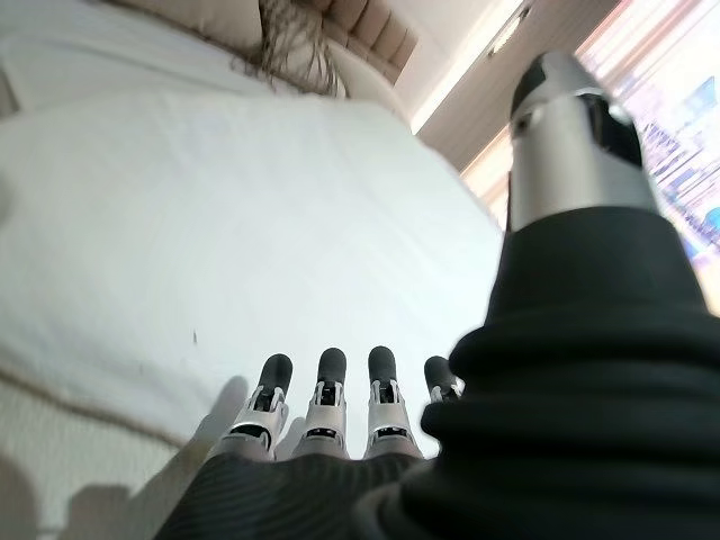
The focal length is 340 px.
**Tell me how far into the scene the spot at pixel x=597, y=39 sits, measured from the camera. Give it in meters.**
2.415

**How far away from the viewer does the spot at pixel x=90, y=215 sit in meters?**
0.286

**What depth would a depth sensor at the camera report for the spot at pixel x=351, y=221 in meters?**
0.477

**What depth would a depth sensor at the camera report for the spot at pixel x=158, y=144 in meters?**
0.366

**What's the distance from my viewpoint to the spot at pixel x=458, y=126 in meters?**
2.978

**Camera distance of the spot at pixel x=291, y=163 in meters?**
0.489

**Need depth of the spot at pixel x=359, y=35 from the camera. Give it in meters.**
1.623

